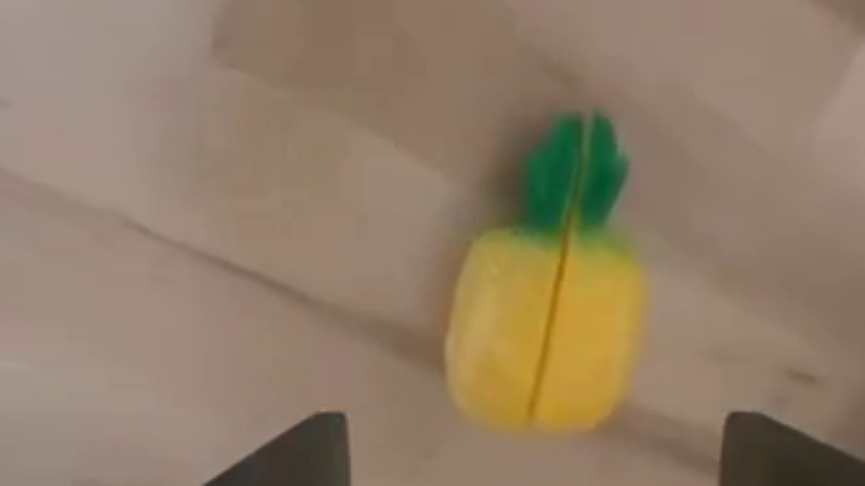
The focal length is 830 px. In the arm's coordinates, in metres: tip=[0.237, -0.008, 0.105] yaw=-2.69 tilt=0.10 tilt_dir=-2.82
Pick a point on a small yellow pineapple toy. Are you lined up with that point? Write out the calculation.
Small yellow pineapple toy: at (554, 287)
Where the gripper would land: (461, 198)
Error right in the picture ≈ 0.018 m
Error up in the picture ≈ -0.013 m
Picture right, in the arm's axes = (cos(yaw), sin(yaw)) = (cos(-2.69), sin(-2.69)) = (-0.900, -0.436)
Picture up, in the arm's axes = (-sin(yaw), cos(yaw)) = (0.436, -0.900)
Move = error right × picture right + error up × picture up = 0.018 × (-0.900, -0.436) + (-0.013) × (0.436, -0.900) = (-0.022, 0.004) m
Goal = tip + move = (0.237, -0.008) + (-0.022, 0.004) = (0.215, -0.004) m
Length of the move = √((-0.022)² + 0.004²) = 0.022 m
Lined up (within 0.02 m)? 0.022 ≥ 0.02, so no
